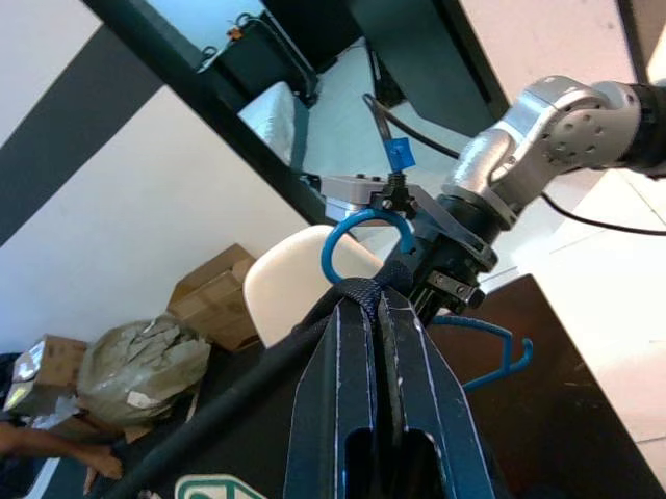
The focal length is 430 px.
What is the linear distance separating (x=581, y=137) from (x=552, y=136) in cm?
2.0

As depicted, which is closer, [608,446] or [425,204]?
[425,204]

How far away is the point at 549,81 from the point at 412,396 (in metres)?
0.30

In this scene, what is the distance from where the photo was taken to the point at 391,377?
0.07 m

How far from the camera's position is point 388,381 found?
73 mm

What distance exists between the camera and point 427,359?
0.07 m

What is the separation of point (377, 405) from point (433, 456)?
1.6cm

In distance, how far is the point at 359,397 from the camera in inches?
2.64

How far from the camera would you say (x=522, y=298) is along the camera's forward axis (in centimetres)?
51.2

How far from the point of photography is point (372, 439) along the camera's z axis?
6.3 cm

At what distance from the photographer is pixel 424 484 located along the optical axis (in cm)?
6.1

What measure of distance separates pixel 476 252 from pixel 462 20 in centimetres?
116.1

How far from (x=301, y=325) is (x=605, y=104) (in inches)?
10.78

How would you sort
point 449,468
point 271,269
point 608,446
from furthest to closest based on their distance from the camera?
point 271,269, point 608,446, point 449,468

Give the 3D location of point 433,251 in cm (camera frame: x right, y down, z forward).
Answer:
(6.2, 0.2, 27.1)

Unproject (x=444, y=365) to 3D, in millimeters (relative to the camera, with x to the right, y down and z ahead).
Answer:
(19, 21, 74)

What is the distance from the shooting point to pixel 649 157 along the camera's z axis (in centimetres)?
29.4

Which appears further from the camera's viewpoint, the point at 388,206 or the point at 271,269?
the point at 271,269

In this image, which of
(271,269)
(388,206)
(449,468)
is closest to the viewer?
(449,468)

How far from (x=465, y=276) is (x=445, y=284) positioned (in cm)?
1.8

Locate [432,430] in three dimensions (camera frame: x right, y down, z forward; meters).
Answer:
(0.014, 0.027, 0.062)

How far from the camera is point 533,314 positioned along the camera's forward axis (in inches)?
19.41
